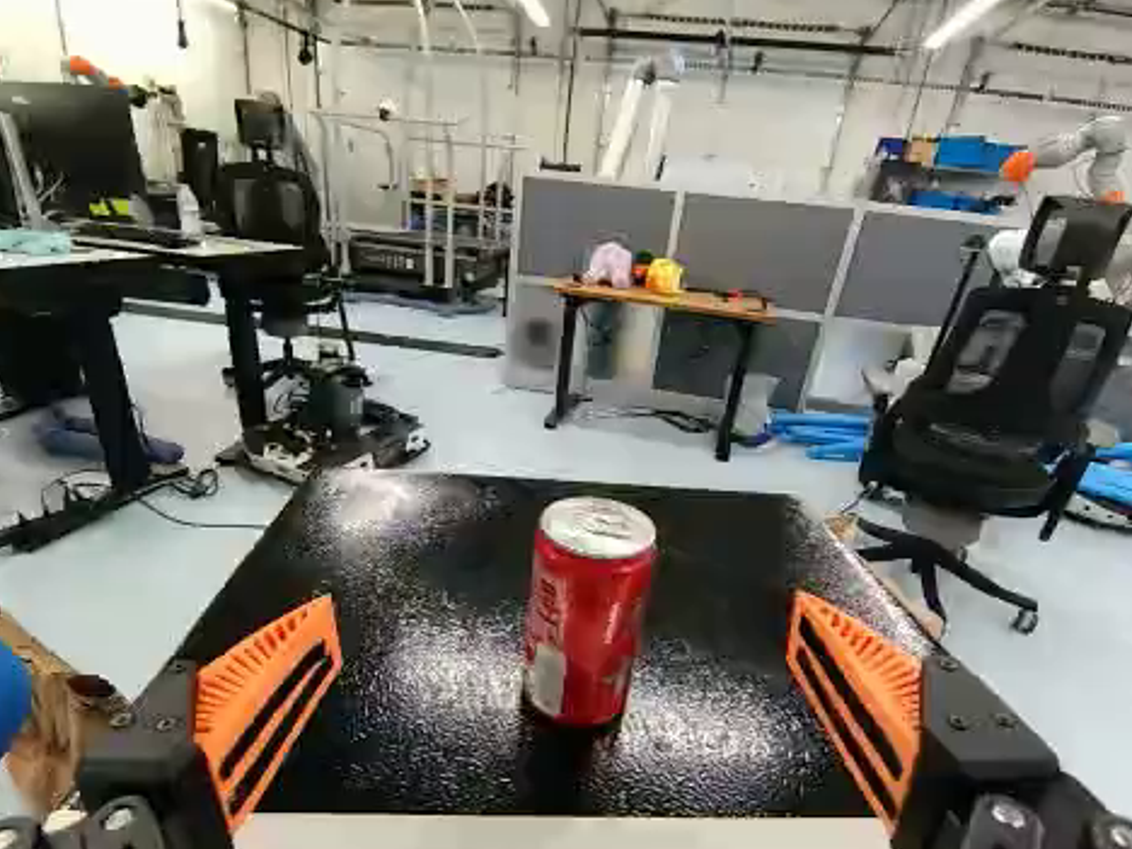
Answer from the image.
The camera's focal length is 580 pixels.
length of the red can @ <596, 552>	0.12 m.
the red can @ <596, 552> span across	0.06 m.
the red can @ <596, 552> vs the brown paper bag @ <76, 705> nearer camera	The red can.
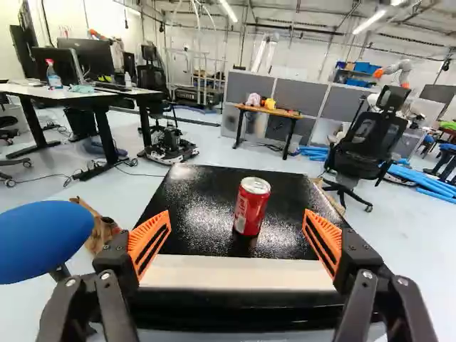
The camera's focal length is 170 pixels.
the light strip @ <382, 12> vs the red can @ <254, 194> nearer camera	The red can.
